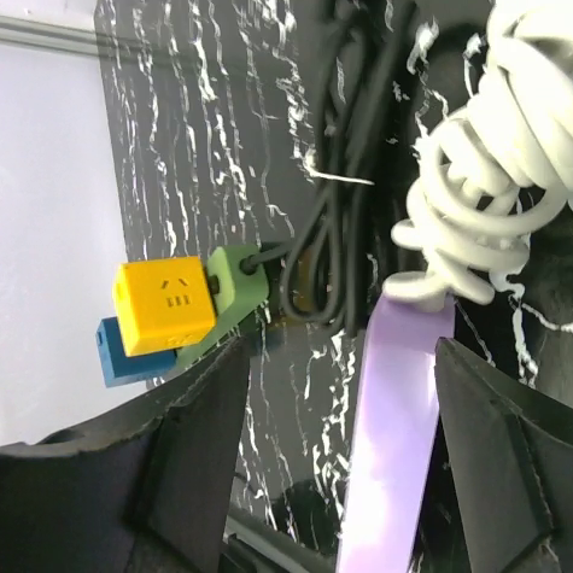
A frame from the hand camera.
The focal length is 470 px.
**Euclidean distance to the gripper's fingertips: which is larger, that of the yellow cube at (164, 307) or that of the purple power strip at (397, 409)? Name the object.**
the yellow cube

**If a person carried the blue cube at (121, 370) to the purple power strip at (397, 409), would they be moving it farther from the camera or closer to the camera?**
closer

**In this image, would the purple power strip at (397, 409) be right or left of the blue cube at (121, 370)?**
right

